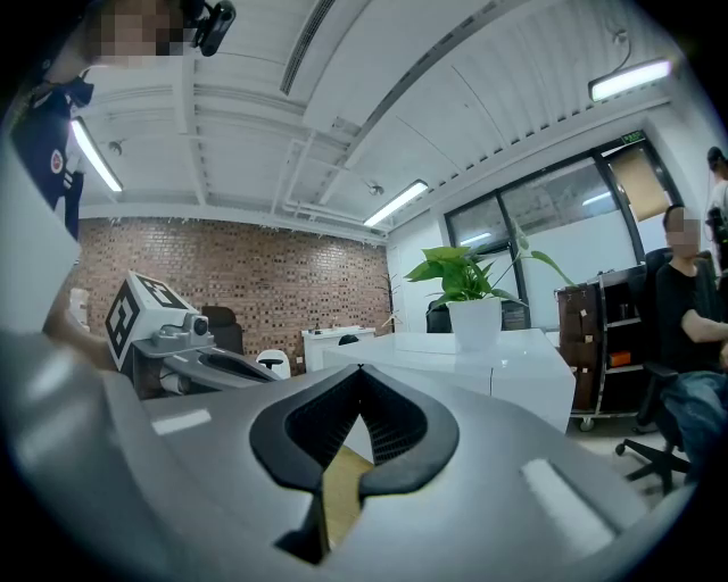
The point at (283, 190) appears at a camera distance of 227.3 cm.
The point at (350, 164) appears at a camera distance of 173.4 cm.
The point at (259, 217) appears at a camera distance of 234.3 cm.
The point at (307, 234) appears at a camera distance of 280.2 cm.
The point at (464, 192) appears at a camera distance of 223.5 cm.
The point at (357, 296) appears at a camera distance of 314.0 cm.
